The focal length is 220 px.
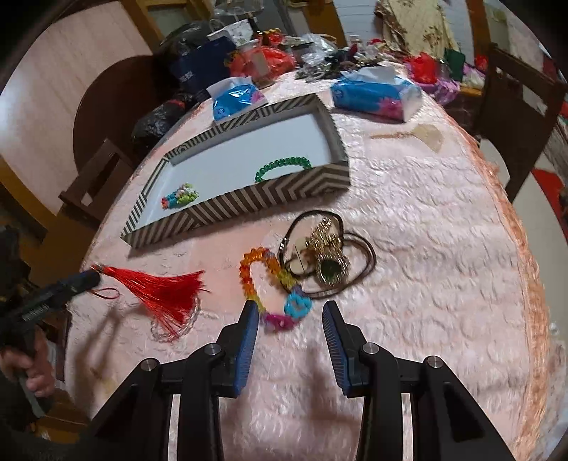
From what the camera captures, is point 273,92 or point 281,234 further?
point 273,92

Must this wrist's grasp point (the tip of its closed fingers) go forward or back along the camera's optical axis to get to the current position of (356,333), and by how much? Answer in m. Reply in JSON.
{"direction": "back", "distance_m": 0.042}

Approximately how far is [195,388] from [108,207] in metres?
1.032

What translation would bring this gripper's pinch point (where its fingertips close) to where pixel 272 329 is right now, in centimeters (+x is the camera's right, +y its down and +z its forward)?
(-1.1, 2.4, 3.4)

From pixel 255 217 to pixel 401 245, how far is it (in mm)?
148

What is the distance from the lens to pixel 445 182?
0.177 m

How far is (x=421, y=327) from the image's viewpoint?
126mm

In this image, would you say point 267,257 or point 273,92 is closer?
point 267,257

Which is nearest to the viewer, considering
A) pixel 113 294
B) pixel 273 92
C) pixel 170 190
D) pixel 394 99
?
pixel 394 99

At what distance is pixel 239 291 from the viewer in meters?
0.191

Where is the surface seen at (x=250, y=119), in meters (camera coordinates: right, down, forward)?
(-0.064, -0.240, 0.342)

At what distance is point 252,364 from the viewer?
152 millimetres

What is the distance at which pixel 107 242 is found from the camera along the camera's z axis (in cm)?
36.4

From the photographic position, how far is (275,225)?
21.8 cm

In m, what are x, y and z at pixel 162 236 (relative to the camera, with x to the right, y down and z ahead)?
(-0.168, -0.020, 0.265)

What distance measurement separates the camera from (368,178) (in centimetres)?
21.2

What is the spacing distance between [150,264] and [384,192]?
29.9 cm

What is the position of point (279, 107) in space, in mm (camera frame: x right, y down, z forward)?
(-11, -254, 325)

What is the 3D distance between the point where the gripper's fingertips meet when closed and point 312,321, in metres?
0.037

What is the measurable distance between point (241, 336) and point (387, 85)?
1.161ft

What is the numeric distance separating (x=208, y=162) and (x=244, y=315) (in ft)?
1.082

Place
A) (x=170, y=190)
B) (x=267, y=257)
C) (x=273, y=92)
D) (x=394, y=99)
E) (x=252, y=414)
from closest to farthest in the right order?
(x=252, y=414), (x=267, y=257), (x=394, y=99), (x=170, y=190), (x=273, y=92)

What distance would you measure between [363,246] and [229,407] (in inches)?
6.73

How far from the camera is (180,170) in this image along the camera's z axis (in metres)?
0.380

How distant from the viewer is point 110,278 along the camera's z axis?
11.31 inches

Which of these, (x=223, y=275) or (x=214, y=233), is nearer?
(x=223, y=275)

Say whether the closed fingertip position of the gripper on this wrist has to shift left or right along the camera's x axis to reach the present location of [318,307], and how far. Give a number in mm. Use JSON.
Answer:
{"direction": "right", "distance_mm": 24}
